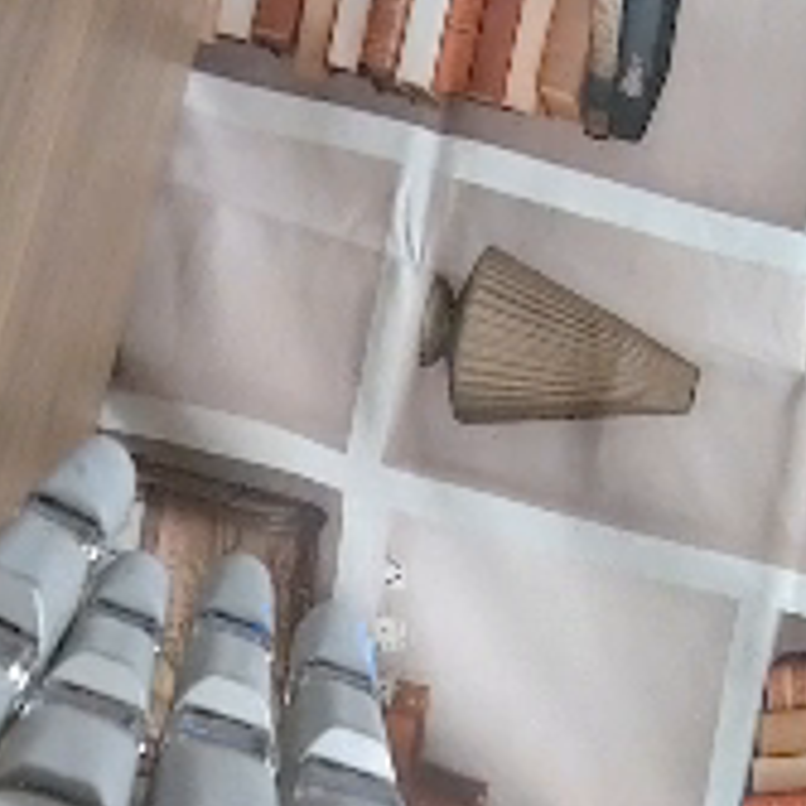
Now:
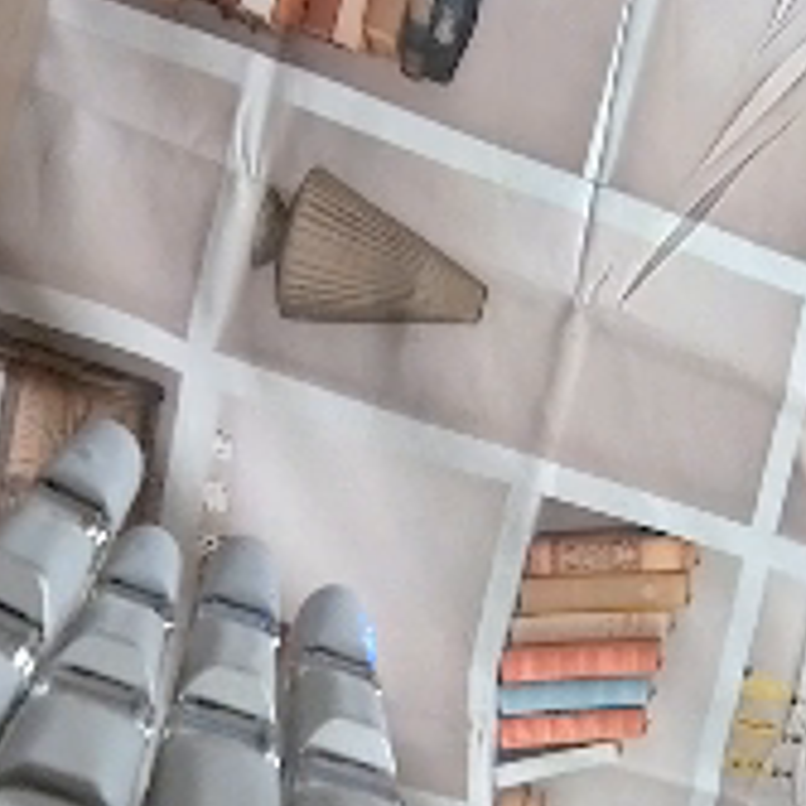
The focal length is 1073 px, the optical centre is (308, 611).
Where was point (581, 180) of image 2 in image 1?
[805, 238]
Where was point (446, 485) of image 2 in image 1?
[662, 604]
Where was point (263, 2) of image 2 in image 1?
[421, 71]
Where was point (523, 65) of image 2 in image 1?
[728, 111]
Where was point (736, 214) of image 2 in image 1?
out of view
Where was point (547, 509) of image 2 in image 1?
[789, 627]
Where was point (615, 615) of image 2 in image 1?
out of view
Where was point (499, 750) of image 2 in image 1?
out of view
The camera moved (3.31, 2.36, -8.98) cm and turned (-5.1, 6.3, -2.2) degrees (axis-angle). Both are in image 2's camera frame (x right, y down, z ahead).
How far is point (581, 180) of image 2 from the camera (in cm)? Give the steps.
Same point in image 1: (805, 238)
Lens distortion: small, but non-square pixels can throw off triangulation
Estimated depth ~ 62.0 cm
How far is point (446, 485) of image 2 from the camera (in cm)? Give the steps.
Same point in image 1: (662, 604)
Lens distortion: small, but non-square pixels can throw off triangulation
Estimated depth ~ 62.2 cm
